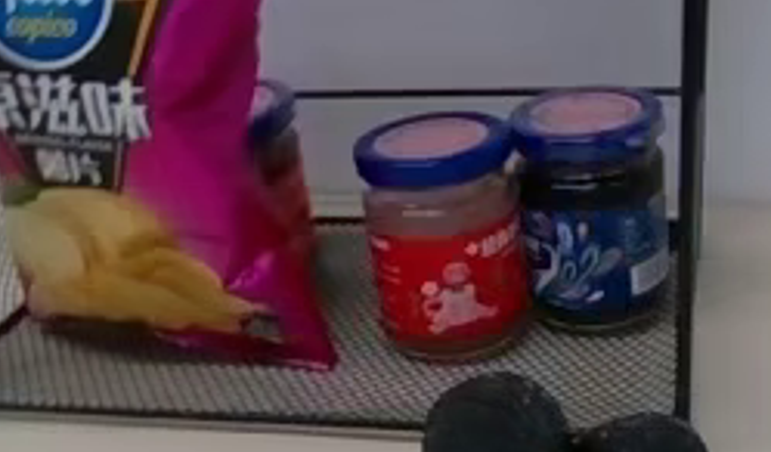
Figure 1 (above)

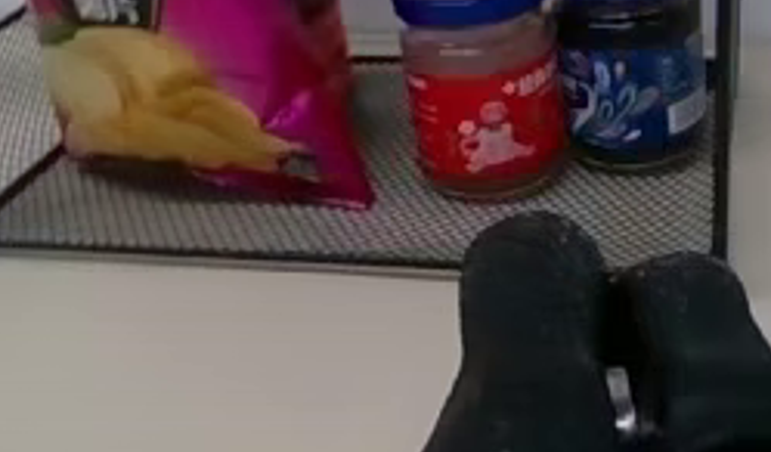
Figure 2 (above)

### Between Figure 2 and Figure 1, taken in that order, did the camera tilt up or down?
Up.

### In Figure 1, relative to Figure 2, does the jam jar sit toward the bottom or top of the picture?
Bottom.

